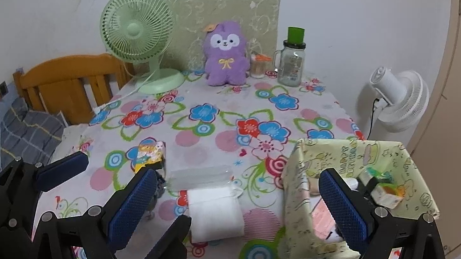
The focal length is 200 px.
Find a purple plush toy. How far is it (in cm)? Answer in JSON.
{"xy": [227, 64], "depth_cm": 58.9}
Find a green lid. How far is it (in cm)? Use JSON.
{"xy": [296, 34], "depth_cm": 54.2}
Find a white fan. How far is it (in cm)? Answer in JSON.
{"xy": [404, 93], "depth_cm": 58.4}
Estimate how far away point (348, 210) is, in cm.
7.1
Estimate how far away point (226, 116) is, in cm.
47.5
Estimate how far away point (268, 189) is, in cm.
30.3
